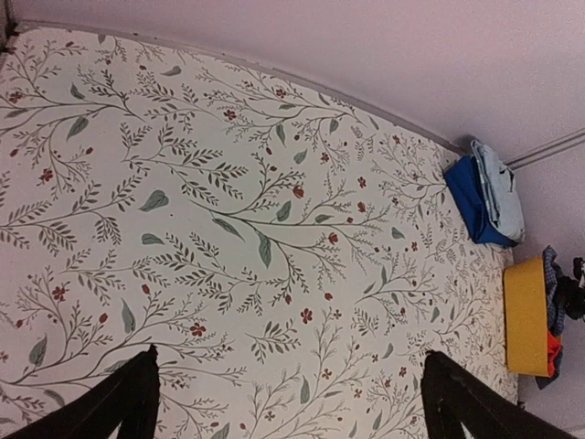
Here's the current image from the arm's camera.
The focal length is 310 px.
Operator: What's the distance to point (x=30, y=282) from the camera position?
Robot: Approx. 210 millimetres
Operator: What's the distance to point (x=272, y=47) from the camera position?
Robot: Approx. 391 millimetres
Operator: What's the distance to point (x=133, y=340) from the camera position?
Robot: Approx. 248 millimetres
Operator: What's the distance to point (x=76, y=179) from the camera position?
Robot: Approx. 254 millimetres
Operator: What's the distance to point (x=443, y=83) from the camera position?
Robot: Approx. 466 millimetres
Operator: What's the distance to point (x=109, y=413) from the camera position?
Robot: Approx. 61 millimetres
